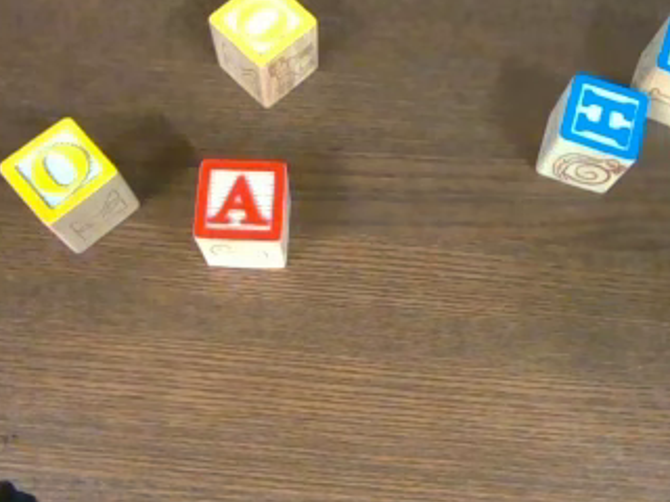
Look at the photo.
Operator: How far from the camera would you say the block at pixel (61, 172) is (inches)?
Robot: 9.2 in
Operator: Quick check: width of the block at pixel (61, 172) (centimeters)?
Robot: 4.2 cm
